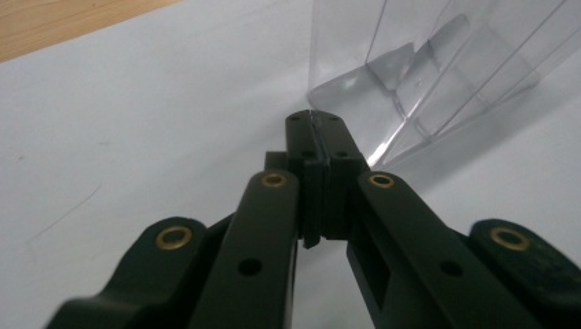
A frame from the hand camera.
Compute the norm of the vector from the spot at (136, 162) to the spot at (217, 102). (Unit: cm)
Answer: 5.2 centimeters.
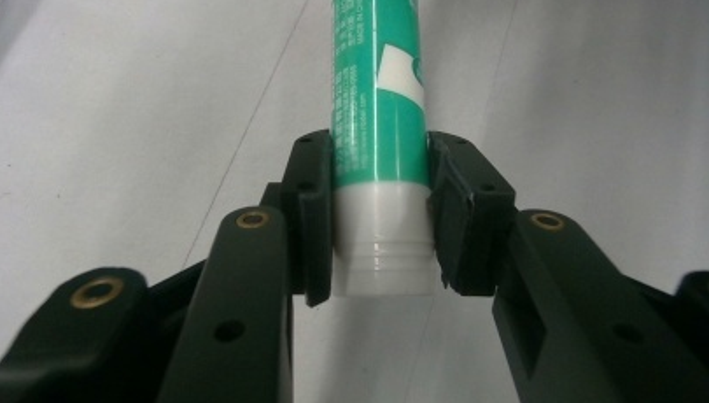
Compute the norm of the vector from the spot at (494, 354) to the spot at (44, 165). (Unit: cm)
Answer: 19.3 centimeters.
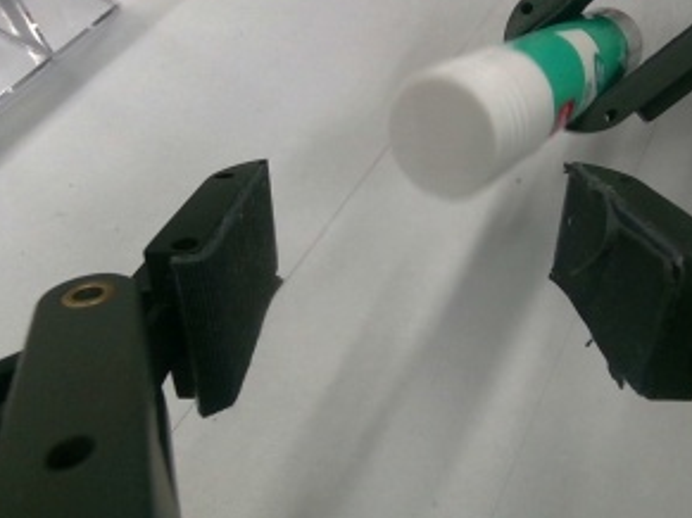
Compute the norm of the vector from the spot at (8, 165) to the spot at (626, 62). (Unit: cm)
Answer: 21.4 centimeters.
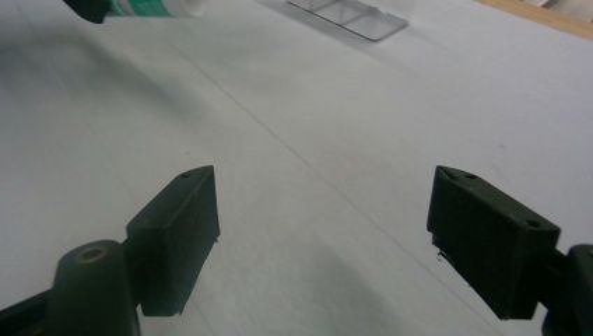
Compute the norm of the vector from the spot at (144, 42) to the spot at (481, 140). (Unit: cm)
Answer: 29.3 centimeters.
